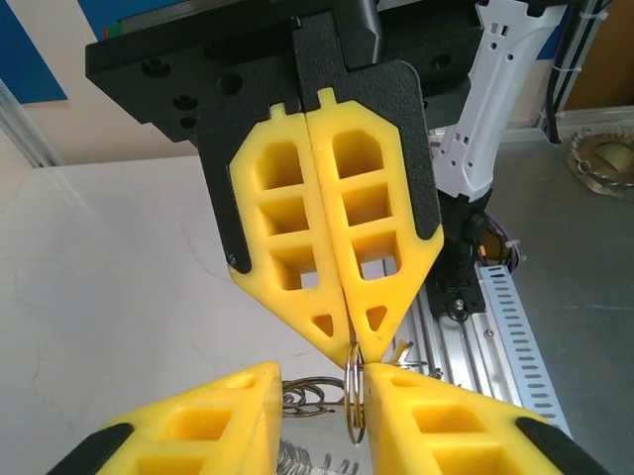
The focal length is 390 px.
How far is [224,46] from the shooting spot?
0.09 meters

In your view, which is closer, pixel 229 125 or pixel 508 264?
pixel 229 125

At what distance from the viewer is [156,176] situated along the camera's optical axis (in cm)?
75.8

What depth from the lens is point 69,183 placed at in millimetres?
773

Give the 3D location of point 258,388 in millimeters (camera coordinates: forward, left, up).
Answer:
(77, 12, -30)

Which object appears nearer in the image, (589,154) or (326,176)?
(326,176)

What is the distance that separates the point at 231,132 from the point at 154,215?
658 mm

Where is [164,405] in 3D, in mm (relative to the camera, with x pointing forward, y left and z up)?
(71, 28, -31)

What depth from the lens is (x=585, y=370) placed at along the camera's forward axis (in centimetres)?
45.1

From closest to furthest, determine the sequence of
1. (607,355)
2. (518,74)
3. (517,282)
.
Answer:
(518,74) → (607,355) → (517,282)

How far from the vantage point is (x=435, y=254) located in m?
0.09

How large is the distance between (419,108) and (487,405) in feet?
0.20

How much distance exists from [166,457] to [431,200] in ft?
0.23

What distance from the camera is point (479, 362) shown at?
0.47 m

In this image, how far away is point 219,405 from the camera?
7.2 cm

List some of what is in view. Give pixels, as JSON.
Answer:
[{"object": "ring", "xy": [354, 401]}]

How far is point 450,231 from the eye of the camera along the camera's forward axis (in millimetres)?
462

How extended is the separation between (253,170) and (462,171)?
0.38 m
